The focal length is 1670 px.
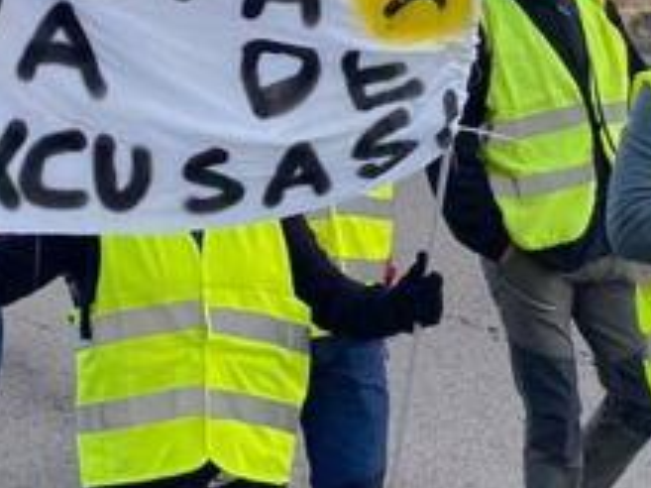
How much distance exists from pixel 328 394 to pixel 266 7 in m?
0.98

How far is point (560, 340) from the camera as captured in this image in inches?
176

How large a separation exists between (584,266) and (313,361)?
844 millimetres

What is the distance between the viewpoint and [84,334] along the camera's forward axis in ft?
10.7

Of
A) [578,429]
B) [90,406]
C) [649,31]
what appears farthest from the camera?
[649,31]

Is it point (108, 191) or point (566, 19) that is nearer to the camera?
point (108, 191)

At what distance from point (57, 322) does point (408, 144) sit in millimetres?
6239

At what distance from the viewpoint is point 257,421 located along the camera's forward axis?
3252mm

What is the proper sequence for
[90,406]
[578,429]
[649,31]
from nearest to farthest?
[90,406]
[578,429]
[649,31]

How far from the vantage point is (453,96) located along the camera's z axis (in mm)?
3872

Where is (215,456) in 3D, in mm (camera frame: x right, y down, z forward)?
(-205, 396, 3154)

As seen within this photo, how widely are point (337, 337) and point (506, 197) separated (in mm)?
808

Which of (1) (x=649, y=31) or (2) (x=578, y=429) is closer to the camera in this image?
(2) (x=578, y=429)

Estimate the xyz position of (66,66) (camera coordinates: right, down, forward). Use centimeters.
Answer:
(-54, -37, 351)

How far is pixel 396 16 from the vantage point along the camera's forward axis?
3.79 metres

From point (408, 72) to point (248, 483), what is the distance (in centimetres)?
109

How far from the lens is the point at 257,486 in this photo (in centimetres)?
324

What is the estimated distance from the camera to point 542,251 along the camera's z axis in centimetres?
441

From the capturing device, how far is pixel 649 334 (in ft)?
11.6

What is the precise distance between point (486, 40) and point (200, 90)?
44.9 inches

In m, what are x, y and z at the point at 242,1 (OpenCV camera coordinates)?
(-0.18, -0.53, 3.64)

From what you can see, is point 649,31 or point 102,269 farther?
point 649,31

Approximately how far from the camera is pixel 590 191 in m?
4.40
